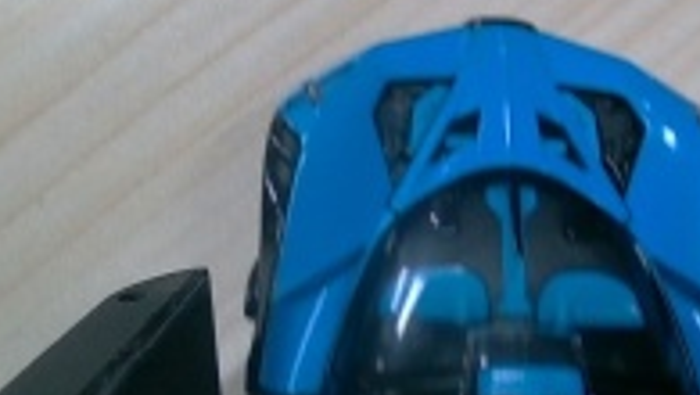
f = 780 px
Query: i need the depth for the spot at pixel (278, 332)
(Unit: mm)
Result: about 92 millimeters
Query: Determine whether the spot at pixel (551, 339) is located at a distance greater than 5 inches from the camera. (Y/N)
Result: N
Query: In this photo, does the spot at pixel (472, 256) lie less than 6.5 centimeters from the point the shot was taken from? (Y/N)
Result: N
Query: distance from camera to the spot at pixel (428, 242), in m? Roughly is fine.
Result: about 0.10 meters
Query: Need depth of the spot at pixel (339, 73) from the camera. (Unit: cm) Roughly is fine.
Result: about 12 centimeters
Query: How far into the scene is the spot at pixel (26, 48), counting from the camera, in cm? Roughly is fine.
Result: about 14 centimeters
